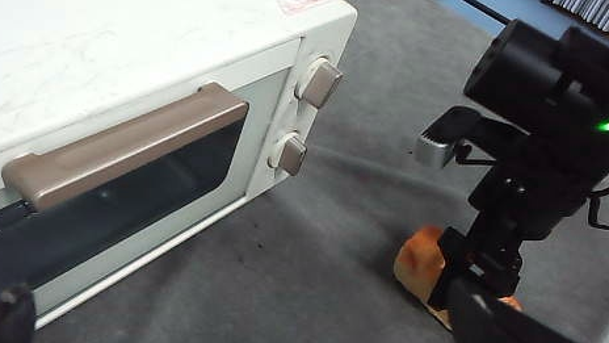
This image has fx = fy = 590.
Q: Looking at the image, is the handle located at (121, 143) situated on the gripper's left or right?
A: left
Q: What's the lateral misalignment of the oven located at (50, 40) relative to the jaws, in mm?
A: left 106
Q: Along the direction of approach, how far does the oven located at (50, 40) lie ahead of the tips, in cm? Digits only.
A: 22.1
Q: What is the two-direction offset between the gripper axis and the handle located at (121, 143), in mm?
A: left 62, down 27
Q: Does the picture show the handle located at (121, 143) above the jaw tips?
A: yes
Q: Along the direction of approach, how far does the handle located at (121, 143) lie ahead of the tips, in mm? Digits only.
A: 176
